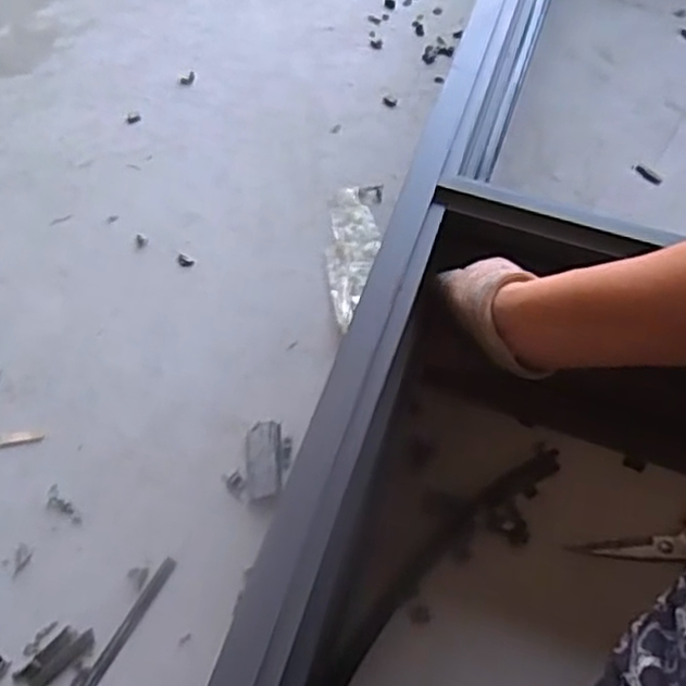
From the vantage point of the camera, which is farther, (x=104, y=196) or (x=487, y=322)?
(x=104, y=196)

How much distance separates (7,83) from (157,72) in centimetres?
21.0

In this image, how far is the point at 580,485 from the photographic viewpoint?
2.431 ft

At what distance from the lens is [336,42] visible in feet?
3.454

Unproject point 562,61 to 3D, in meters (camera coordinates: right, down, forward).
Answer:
(0.299, -0.388, 1.040)

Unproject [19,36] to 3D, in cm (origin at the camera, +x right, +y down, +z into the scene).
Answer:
(-47.6, -45.0, 105.1)

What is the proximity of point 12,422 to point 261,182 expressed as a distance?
1.321 ft

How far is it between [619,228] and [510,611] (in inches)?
13.13

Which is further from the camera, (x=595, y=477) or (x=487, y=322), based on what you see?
(x=595, y=477)

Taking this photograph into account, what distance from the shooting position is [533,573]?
2.259 feet

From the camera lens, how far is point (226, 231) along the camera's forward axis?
0.876 m

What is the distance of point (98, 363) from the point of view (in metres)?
0.783

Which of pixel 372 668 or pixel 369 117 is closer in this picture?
pixel 372 668

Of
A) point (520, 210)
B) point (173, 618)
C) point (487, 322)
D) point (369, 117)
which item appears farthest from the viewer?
point (369, 117)

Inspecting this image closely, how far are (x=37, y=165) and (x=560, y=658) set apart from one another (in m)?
0.792

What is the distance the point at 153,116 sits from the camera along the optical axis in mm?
979

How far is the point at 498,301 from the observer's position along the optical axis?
0.515m

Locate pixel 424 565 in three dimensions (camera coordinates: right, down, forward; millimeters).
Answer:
(70, 196, 686)

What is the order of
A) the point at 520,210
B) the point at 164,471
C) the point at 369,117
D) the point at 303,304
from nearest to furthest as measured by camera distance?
the point at 520,210 < the point at 164,471 < the point at 303,304 < the point at 369,117

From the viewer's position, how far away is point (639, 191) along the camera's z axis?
3.083 feet

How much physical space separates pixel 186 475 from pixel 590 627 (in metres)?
0.382

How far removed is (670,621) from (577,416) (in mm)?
376

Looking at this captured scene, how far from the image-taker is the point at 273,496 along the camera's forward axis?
0.716 meters
